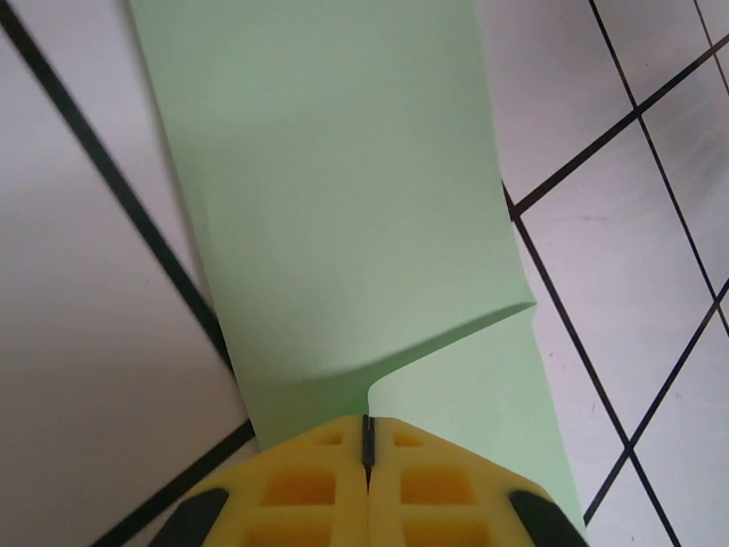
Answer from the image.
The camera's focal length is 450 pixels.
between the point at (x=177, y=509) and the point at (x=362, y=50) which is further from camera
point at (x=362, y=50)
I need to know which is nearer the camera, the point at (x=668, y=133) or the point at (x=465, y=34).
point at (x=465, y=34)
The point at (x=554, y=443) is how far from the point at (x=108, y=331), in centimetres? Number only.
13.5
